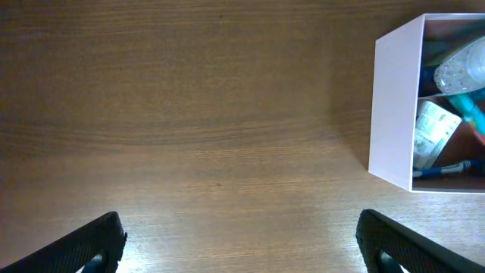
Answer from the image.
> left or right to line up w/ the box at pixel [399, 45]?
Right
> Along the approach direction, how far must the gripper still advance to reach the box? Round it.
About 24 centimeters
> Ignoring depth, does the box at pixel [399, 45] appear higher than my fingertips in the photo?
Yes
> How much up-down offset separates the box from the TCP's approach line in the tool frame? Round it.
Up: 4 centimeters
